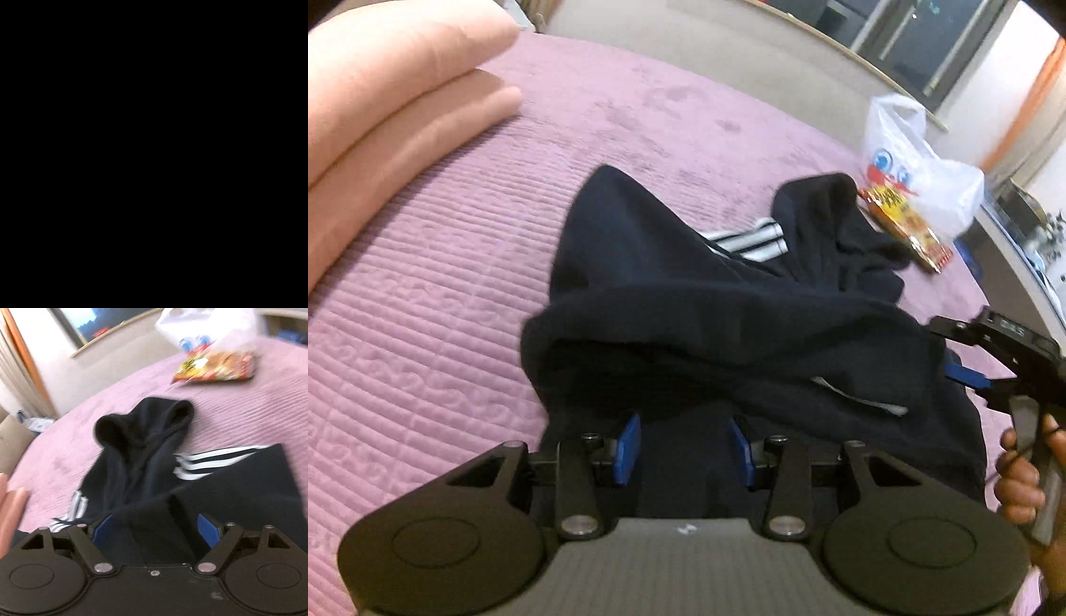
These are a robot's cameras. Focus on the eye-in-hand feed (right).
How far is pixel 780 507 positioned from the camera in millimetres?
65

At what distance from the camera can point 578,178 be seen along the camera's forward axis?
353mm

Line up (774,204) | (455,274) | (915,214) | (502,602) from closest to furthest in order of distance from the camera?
(502,602) → (455,274) → (774,204) → (915,214)

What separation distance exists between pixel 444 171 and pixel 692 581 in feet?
1.348

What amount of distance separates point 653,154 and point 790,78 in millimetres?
1455

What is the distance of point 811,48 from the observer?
3.964 ft

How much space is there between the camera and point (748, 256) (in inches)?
13.65

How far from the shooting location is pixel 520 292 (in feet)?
0.806

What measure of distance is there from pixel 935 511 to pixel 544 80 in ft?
2.502

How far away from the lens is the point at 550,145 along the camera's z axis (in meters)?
0.374

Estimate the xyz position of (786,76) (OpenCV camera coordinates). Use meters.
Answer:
(0.493, -1.263, 1.333)

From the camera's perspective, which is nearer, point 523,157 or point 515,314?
point 515,314

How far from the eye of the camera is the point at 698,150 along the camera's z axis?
507 millimetres

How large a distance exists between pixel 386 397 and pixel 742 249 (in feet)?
1.093

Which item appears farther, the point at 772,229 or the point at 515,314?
the point at 772,229

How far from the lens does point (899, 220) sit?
23.87 inches

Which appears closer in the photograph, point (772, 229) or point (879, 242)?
point (772, 229)

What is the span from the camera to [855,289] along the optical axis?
39.4 centimetres

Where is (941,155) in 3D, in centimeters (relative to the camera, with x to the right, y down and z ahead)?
(152.2, -106.9, 149.9)

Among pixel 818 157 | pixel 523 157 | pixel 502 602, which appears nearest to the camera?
pixel 502 602

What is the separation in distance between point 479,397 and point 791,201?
416 millimetres

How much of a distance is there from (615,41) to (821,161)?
1.264 m

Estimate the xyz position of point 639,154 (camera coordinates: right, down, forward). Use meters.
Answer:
(-0.060, -0.243, 0.432)
